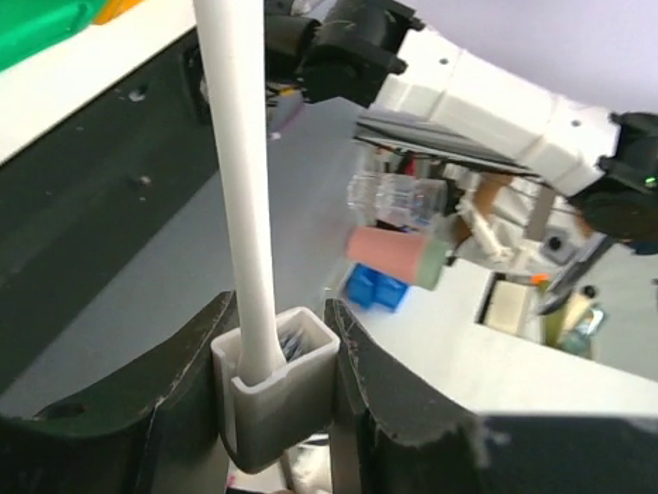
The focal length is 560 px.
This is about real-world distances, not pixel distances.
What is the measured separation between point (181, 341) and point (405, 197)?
32.20 inches

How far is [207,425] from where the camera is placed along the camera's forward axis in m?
0.096

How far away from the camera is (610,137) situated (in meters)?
0.456

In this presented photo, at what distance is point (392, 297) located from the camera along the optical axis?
287.7 cm

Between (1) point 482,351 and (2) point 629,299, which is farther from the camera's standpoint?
(2) point 629,299

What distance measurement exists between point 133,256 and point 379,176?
55.0 centimetres

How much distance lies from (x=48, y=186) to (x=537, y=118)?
0.371 m

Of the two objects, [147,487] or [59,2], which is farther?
[59,2]

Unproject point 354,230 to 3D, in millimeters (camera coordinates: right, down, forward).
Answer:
(44, -30, 997)

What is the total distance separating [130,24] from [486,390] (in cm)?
257.7

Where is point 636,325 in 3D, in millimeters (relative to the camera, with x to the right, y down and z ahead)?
(1594, 410, 2945)

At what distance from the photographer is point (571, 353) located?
2792mm

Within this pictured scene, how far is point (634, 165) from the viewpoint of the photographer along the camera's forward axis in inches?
17.82

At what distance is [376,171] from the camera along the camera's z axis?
1005 millimetres

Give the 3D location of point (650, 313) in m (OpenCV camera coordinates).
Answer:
(1.686, 0.348, 2.979)

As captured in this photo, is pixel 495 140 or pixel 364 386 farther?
pixel 495 140

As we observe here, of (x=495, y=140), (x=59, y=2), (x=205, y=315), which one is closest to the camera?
(x=205, y=315)

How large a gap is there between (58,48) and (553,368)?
2788mm

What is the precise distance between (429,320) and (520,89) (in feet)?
8.273

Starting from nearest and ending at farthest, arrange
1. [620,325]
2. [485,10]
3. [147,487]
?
[147,487] < [485,10] < [620,325]

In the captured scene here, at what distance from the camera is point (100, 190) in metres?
0.398

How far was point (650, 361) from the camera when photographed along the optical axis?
2835mm

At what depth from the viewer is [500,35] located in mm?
730
